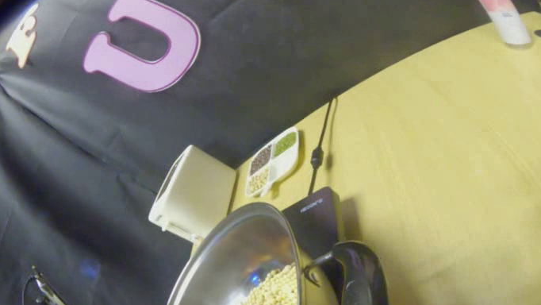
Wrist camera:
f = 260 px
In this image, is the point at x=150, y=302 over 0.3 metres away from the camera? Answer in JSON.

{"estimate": true}

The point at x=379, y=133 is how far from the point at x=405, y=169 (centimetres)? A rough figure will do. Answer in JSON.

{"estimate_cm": 11}

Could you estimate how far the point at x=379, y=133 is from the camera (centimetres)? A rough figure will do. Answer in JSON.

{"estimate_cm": 38}

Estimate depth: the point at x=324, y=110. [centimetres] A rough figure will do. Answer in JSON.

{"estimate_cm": 57}

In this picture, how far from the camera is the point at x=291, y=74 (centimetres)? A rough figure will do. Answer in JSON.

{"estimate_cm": 54}

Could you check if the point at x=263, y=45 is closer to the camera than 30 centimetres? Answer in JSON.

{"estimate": false}

